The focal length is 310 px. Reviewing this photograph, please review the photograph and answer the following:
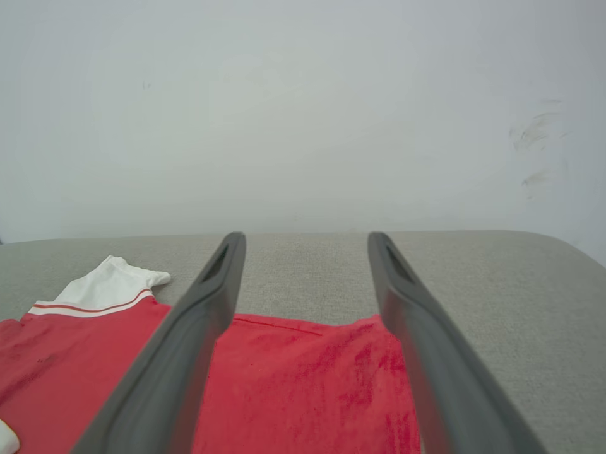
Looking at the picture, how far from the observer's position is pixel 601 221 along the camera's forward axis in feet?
1.947

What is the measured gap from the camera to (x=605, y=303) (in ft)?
1.036

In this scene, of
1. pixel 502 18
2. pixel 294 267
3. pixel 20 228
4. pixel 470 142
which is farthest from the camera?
pixel 20 228

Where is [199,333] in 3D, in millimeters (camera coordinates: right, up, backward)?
(-24, -25, -71)

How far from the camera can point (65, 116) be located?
668 mm

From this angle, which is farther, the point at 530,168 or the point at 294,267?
the point at 530,168

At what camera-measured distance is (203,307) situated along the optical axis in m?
0.076

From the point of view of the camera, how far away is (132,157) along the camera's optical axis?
68.9 cm

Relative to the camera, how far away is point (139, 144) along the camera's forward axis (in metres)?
0.671

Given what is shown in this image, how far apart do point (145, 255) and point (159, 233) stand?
1.030 feet

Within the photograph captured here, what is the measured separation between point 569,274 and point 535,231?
30.8cm

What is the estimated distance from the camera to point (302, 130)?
604 mm

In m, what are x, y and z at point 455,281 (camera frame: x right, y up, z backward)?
(0.177, -0.064, -0.358)

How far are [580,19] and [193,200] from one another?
78.4 cm

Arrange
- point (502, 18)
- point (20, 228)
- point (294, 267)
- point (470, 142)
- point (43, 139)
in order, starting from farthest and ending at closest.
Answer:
1. point (20, 228)
2. point (43, 139)
3. point (470, 142)
4. point (502, 18)
5. point (294, 267)

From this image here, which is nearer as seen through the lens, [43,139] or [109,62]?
[109,62]

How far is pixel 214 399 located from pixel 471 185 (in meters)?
0.580

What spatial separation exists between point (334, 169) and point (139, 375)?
0.597m

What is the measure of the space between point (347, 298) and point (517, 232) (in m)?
0.329

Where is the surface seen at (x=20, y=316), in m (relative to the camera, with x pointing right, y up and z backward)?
(-0.348, -0.110, -0.364)

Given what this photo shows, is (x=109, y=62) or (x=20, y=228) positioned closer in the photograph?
(x=109, y=62)

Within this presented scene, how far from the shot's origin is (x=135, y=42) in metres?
0.575

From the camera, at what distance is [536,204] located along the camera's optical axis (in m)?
0.598
